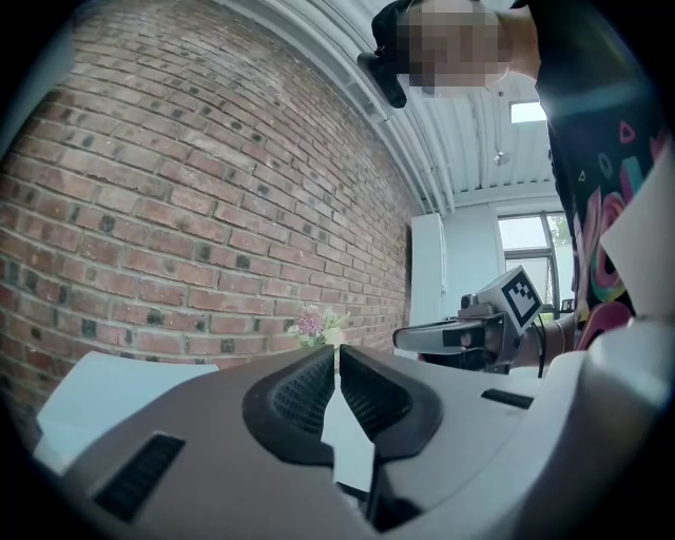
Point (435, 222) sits 133.3 centimeters from the camera.
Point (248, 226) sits 43.2 centimeters from the camera.
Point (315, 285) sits 62.2 centimeters from the camera.
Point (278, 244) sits 50.9 centimeters from the camera.
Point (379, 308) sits 102.3 centimeters from the camera.
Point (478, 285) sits 189.4 centimeters from the camera.
